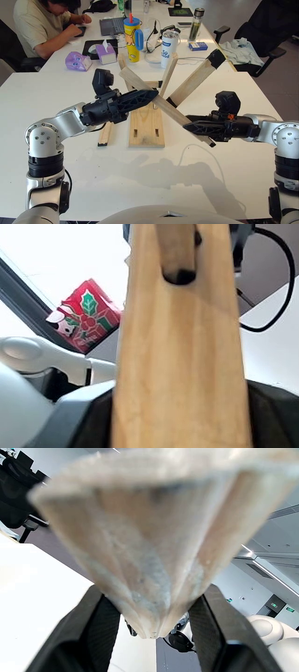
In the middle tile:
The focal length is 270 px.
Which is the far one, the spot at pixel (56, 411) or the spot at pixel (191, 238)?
I think the spot at pixel (191, 238).
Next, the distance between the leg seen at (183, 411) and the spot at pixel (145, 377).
Best guess: 1.6 cm.
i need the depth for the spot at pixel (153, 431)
Roughly 7.2 cm from the viewpoint.
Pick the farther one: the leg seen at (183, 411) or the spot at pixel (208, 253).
The spot at pixel (208, 253), I'd say.
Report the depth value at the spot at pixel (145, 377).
I'd say 8.3 cm.
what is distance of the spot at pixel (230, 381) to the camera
The camera is 8.1 cm from the spot at pixel (230, 381).
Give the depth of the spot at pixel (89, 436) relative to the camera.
Around 6.6 cm.
